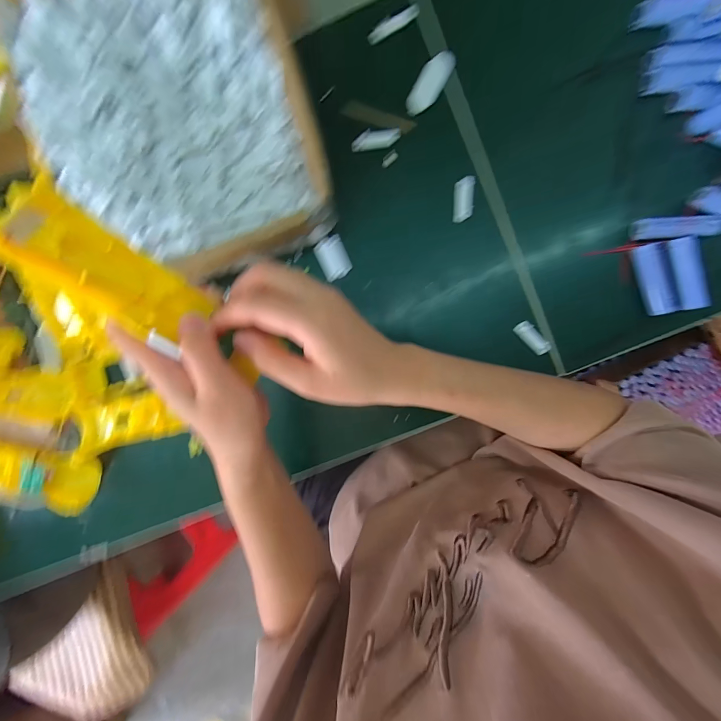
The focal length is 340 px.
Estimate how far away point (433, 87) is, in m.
0.313
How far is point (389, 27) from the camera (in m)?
0.316
